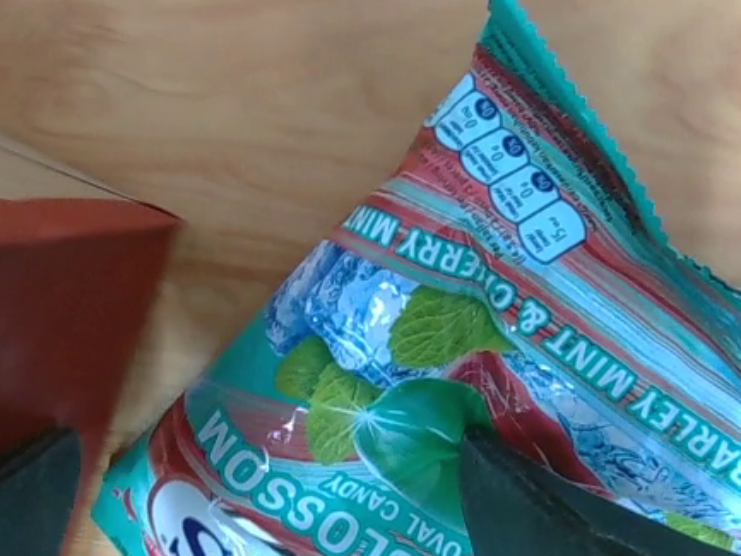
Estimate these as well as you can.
Looking at this photo, what's the depth of the teal mint candy packet at pixel (x=502, y=289)? -> The depth is 129 mm.
How far do I need to slide sideways to line up with the teal mint candy packet at pixel (x=502, y=289)? -> 47 mm right, approximately.
